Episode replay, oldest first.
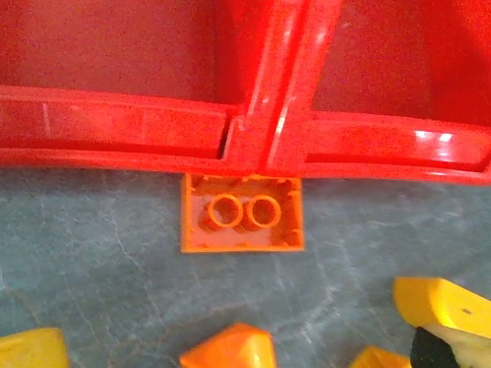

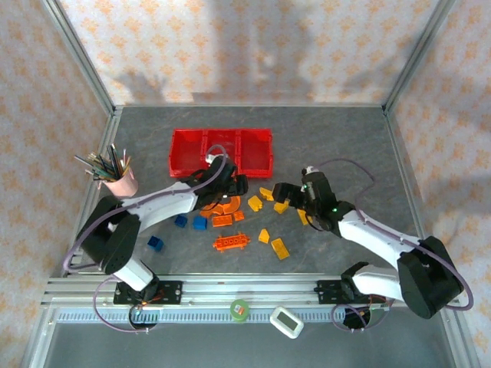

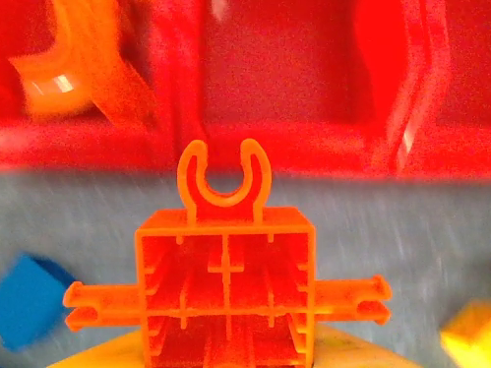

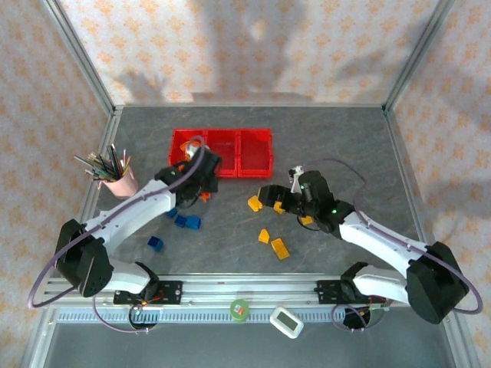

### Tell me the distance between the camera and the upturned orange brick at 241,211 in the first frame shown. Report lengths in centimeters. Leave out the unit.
15.6

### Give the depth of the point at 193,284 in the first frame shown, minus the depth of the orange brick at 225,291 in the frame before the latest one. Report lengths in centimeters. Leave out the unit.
9.6

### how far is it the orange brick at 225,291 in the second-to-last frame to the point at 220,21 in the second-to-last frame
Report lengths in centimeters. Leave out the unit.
24.4

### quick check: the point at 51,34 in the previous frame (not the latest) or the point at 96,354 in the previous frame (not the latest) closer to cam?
point at 96,354 in the previous frame (not the latest)

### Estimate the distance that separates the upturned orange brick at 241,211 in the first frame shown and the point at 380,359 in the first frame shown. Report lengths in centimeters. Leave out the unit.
9.0

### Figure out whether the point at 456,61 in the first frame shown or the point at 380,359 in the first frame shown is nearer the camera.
point at 380,359 in the first frame shown

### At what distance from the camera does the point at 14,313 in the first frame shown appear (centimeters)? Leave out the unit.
14.3

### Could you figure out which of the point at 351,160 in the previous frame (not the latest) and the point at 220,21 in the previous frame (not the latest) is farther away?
point at 220,21 in the previous frame (not the latest)

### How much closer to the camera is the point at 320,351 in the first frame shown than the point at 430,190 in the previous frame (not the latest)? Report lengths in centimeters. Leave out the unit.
8.5

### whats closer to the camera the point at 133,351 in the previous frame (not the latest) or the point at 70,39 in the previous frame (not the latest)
point at 133,351 in the previous frame (not the latest)

